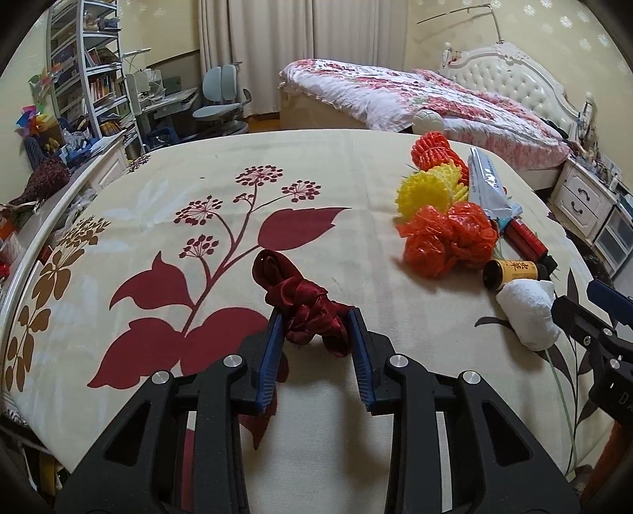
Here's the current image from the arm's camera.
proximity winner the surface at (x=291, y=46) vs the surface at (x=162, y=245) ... the surface at (x=162, y=245)
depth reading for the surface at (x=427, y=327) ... 14 cm
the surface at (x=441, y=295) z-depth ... 15 cm
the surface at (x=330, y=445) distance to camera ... 9 cm
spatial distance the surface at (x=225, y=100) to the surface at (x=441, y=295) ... 253 cm
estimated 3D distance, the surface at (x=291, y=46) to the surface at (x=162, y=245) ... 285 cm
